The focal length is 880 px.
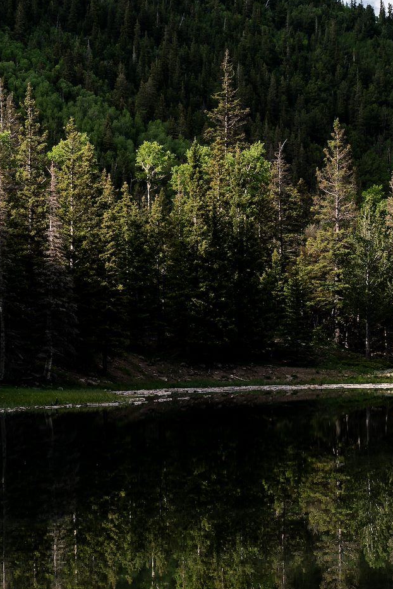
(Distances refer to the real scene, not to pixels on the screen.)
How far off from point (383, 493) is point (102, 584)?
10.2 m

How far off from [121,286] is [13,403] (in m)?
20.9

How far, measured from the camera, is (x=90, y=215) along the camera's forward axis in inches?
2953

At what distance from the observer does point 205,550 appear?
1639cm

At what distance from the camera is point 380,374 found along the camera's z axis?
249ft

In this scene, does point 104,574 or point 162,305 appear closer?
point 104,574

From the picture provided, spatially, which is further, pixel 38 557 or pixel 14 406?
pixel 14 406

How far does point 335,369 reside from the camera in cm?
7769

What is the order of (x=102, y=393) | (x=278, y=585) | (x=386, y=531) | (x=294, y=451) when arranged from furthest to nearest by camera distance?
(x=102, y=393) > (x=294, y=451) > (x=386, y=531) > (x=278, y=585)

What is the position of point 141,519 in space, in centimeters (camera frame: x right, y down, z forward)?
(-122, 499, 1927)

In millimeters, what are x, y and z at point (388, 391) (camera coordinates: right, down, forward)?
(14404, 7283, 64649)

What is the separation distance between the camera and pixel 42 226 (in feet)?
212

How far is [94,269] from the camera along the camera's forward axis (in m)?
68.1

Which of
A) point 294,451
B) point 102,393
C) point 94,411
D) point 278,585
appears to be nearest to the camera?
point 278,585

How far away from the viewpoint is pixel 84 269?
2651 inches

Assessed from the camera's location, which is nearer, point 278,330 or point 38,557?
point 38,557

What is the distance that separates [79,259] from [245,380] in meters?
16.9

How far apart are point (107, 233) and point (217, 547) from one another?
5730 centimetres

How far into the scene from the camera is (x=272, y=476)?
2545 cm

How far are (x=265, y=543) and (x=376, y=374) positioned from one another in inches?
2430

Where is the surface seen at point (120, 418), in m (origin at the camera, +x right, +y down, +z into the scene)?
(-3.76, 6.14, 43.37)

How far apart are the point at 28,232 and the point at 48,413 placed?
19.4m

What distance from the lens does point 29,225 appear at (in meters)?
63.5
